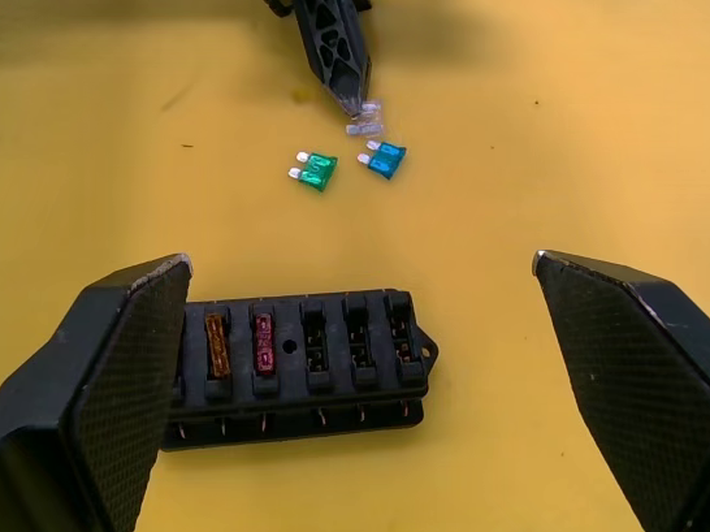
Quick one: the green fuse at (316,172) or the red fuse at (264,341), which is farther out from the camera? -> the green fuse
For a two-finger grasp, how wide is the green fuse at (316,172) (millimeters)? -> about 19 mm
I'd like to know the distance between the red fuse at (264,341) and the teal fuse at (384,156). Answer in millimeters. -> about 113 mm
